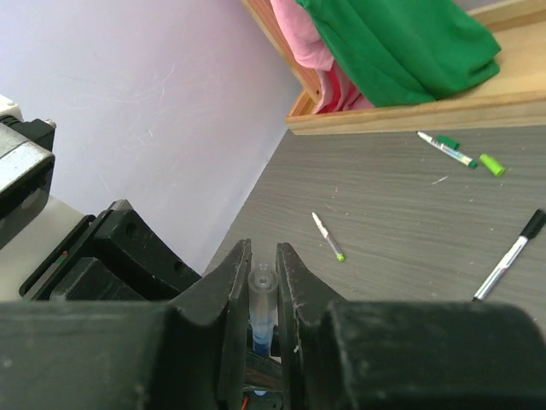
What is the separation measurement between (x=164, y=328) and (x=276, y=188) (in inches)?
28.87

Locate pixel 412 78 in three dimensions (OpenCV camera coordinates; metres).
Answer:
(0.227, -0.206, 0.524)

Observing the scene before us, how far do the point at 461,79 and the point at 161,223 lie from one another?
0.640m

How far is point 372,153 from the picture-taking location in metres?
0.640

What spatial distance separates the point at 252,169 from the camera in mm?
877

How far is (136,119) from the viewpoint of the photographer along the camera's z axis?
2.245 ft

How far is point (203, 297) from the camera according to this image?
8.4cm

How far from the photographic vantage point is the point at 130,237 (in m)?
0.167

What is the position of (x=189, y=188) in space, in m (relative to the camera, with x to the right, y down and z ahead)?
(-0.182, -0.048, 0.779)

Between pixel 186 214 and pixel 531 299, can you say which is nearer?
pixel 531 299

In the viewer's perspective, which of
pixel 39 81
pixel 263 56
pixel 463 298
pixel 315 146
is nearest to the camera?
pixel 463 298

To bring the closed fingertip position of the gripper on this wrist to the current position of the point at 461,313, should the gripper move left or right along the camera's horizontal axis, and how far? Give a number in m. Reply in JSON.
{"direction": "right", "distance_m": 0.022}

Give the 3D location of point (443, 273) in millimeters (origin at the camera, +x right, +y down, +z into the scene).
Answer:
(233, 86, 444)

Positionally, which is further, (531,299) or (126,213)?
(531,299)

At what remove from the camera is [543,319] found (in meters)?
0.355

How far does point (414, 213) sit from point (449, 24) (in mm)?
299

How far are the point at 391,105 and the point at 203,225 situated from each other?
1.612ft

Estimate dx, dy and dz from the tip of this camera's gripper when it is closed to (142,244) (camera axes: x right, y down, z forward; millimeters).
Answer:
(-62, 0, 21)

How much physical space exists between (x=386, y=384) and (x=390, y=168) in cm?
60.7

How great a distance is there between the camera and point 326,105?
0.693m

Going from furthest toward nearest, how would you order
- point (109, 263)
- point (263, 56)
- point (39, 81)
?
point (263, 56), point (39, 81), point (109, 263)

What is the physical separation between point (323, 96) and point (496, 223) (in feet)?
1.228

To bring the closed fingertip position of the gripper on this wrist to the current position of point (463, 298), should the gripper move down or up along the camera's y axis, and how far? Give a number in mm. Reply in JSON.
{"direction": "down", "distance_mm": 93}

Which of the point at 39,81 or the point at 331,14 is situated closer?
the point at 331,14

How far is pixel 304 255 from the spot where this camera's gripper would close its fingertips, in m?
0.472

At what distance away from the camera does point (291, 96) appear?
3.024 feet

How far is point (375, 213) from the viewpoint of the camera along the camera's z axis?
1.846ft
